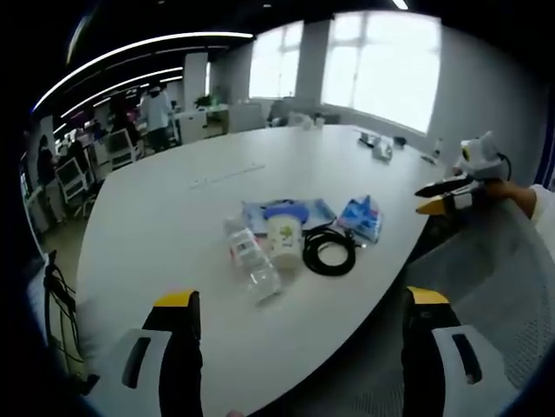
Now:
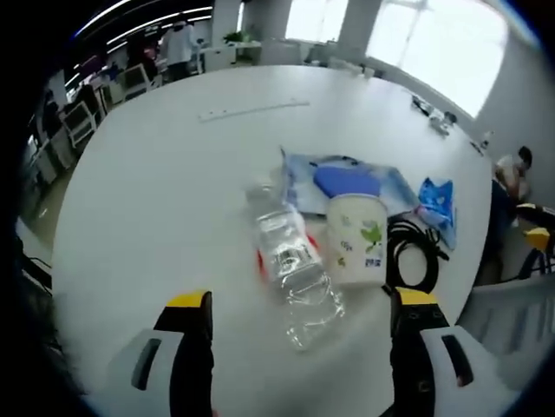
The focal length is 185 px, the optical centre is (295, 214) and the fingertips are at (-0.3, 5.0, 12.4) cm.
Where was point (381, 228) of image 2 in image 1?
[293, 229]
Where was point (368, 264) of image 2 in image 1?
[283, 246]
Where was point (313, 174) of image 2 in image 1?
[263, 213]
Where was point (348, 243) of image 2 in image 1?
[274, 239]
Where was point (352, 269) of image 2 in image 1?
[276, 250]
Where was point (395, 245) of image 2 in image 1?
[320, 244]
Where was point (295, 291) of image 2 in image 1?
[253, 273]
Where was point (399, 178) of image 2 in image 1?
[322, 204]
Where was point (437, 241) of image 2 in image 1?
[352, 237]
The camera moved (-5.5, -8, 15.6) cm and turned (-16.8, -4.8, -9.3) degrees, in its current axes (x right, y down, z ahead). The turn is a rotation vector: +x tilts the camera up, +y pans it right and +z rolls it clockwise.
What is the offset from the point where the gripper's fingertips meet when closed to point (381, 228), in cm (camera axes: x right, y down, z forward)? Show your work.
In image 1: (293, 229)
Lens distortion: too large to triangulate
Depth by eye ≈ 16.0 cm
Right of the camera ≈ 8.2 cm
Down from the camera ≈ 1.3 cm
From the fingertips = (right, down, depth) - fingertips = (8.2, 1.3, 16.0) - (-0.3, 5.0, 12.4) = (8.5, -3.7, 3.6) cm
If I closed now, would that point be between the fingertips? no
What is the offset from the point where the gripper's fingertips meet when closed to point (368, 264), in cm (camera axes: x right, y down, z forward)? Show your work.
In image 1: (283, 246)
Lens distortion: small
With the camera's turn undone = (283, 246) rotated by (16.8, 4.8, 9.3) degrees = (298, 190)
Disparity in y = 190 - 264 = -74 px
Pixels from centre = 190 - 214 = -24 px
Depth = (focal length * move down - pixels from centre * move ahead) / disparity = (185 * (-8) - (-24) * 15.6) / (-74) = (-1480 - (-374.4)) / (-74) = -1105.6 / (-74) = 14.9 cm
Right of the camera ≈ 6.4 cm
Down from the camera ≈ 4.4 cm
From the fingertips = (right, down, depth) - fingertips = (6.4, 4.4, 14.9) - (-0.3, 5.0, 12.4) = (6.7, -0.6, 2.5) cm
If I closed now, would that point be between the fingertips? no
